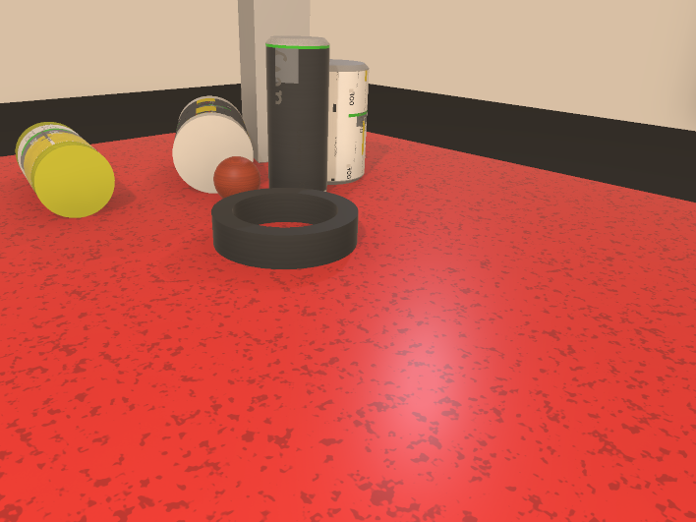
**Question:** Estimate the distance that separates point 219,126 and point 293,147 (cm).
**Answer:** 7

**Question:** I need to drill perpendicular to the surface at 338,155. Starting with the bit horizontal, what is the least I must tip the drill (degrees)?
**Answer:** 0

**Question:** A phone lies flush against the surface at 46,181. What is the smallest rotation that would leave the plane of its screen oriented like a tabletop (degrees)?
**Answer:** 90

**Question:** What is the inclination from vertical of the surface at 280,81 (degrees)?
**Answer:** 0

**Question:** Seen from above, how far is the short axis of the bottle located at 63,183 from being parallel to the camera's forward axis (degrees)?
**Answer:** 55

